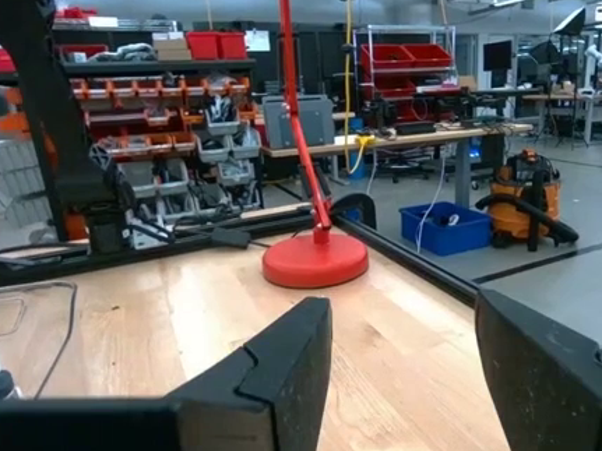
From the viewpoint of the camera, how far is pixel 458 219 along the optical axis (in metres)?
2.743

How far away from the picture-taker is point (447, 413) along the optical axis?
0.319 m

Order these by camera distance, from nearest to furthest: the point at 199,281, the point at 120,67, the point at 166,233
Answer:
the point at 199,281, the point at 166,233, the point at 120,67

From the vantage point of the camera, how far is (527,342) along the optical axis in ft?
0.238

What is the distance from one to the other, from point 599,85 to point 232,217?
5584mm

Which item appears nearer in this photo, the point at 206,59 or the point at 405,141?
the point at 206,59

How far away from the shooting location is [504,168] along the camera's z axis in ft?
8.755

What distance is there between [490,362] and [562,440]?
0.027 meters

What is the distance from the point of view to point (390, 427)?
0.316 metres

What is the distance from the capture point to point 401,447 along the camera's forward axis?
0.973ft

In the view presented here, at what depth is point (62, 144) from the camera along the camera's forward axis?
62.9 cm

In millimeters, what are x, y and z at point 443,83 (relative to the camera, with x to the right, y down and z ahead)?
(1424, -1422, 4335)

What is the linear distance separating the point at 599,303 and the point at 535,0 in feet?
14.281

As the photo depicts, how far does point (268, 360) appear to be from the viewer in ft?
0.225

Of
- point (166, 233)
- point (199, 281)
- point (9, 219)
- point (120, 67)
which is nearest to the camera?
point (199, 281)

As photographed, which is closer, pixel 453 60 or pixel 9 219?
pixel 9 219

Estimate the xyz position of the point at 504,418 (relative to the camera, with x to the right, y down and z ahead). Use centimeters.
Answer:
(4.0, 3.8, 8.3)

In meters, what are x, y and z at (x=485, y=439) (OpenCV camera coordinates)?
(0.127, 0.147, 0.291)

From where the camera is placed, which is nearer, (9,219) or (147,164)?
(147,164)

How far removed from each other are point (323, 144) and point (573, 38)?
421.3 centimetres

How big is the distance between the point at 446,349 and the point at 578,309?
185.8 centimetres

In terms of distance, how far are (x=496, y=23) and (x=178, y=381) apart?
5634mm

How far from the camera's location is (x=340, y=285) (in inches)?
21.73
